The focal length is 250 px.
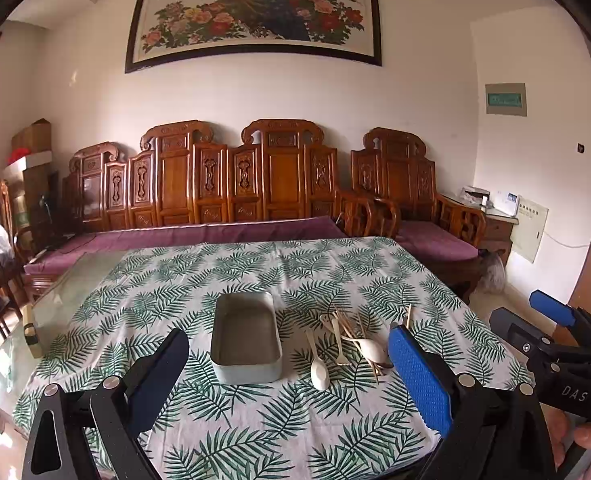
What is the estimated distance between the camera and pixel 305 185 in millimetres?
1542

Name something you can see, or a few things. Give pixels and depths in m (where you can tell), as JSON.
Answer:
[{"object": "leaf-print tablecloth", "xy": [257, 429], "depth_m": 0.284}, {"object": "empty grey rectangular tin", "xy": [246, 340], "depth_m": 0.464}, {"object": "bare glass strip", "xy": [47, 308]}]

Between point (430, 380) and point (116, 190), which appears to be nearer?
point (430, 380)

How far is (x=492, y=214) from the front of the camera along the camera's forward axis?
1.340 metres

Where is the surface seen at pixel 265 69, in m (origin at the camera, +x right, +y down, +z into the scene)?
(-0.183, -1.124, 1.341)

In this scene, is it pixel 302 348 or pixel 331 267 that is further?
pixel 331 267

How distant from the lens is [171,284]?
63.7 cm

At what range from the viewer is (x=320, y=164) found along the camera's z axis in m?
1.541

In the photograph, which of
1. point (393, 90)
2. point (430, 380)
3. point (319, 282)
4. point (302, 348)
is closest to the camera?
point (430, 380)

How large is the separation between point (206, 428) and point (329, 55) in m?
1.899

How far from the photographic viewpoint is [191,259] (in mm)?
785

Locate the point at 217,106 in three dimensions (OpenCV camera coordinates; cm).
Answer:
(-49.0, -87.2, 138.5)

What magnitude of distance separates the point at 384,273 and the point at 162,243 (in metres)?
1.071

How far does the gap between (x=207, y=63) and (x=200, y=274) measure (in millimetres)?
1432

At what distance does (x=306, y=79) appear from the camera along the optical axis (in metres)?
1.400

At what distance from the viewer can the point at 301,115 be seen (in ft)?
4.862

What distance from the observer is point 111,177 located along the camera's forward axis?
134.7cm

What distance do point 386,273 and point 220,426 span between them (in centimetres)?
63.0
